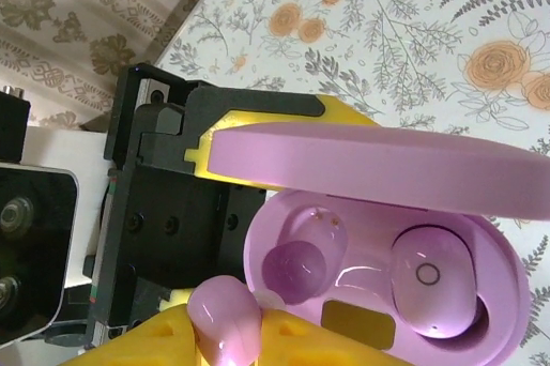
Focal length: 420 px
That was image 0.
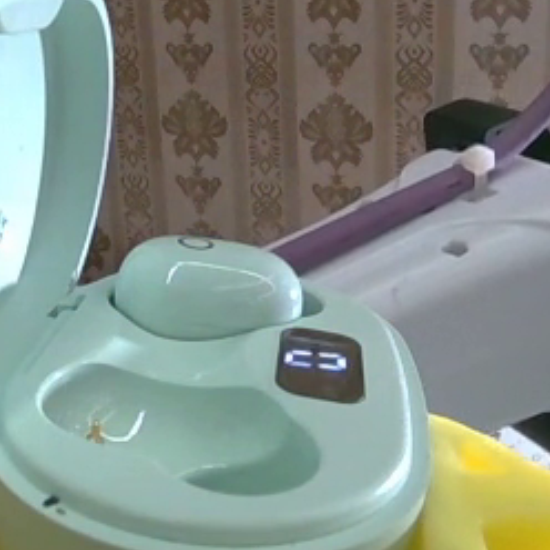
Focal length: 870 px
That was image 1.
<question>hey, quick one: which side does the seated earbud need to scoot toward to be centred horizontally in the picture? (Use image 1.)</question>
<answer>right</answer>
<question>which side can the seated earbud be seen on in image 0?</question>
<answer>right</answer>
